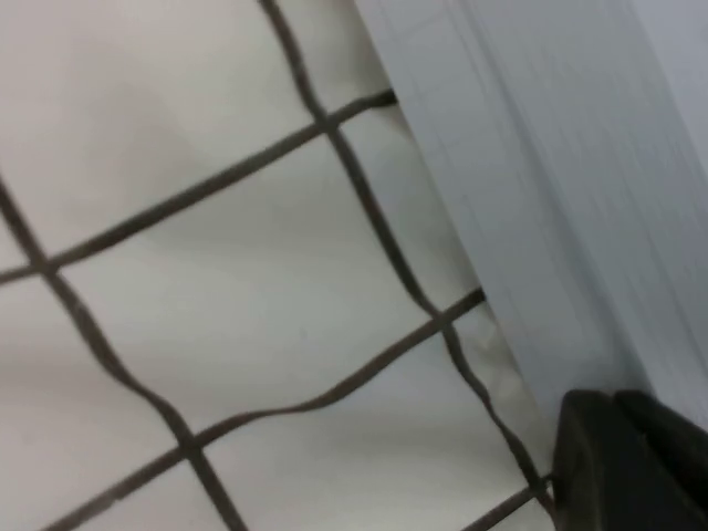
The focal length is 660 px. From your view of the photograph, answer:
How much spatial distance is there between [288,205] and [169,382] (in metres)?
0.05

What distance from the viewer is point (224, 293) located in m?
0.15

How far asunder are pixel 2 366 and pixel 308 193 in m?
0.07

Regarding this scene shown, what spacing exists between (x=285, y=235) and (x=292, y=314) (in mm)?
18

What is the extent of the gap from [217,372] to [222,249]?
0.03 meters

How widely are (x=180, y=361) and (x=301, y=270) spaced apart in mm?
33

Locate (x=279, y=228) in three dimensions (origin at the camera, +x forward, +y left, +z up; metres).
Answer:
(0.149, 0.017, 0.009)

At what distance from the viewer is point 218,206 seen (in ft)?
0.48

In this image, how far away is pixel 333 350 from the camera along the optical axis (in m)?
0.15

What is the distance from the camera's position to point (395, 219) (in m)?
0.15

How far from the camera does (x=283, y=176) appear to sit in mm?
148

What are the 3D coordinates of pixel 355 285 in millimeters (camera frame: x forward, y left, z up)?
(152, 0, -4)

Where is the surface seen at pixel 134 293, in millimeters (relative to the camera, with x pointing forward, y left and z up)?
(145, 48, -6)

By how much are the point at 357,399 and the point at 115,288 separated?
59 millimetres

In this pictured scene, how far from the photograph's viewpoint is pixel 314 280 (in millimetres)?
151

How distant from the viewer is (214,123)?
0.475 ft

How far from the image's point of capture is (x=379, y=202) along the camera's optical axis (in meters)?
0.15

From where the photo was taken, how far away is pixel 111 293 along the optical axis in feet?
0.47
